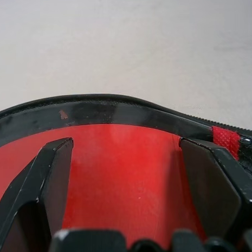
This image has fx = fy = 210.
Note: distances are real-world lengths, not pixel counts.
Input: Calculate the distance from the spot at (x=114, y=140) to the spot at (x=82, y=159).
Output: 2.0 centimetres
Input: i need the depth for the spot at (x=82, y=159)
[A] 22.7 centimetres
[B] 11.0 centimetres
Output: B
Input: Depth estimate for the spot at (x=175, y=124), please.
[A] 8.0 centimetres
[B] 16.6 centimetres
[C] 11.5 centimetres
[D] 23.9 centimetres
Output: C
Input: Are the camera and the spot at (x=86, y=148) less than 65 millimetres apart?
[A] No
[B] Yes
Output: A
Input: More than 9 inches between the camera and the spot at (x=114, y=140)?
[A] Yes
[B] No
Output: B
